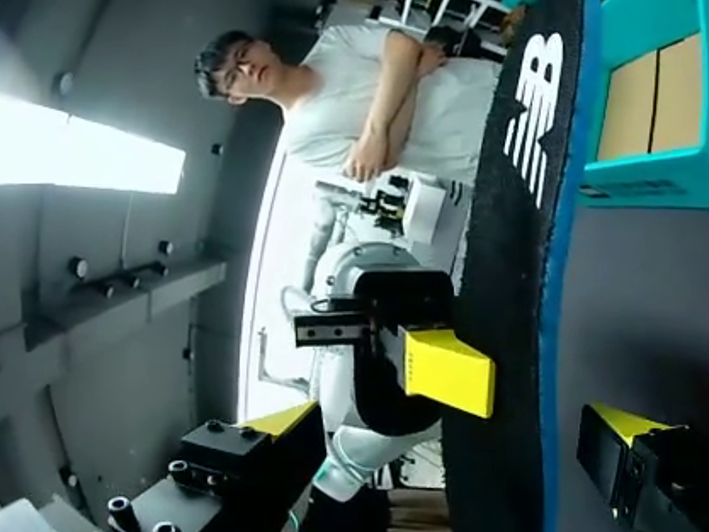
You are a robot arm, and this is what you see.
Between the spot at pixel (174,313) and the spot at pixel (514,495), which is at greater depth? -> spot at pixel (174,313)
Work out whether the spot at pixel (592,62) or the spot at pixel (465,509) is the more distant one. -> spot at pixel (465,509)
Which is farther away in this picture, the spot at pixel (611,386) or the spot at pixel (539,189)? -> spot at pixel (611,386)
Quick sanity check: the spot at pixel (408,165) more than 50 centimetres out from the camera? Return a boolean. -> True
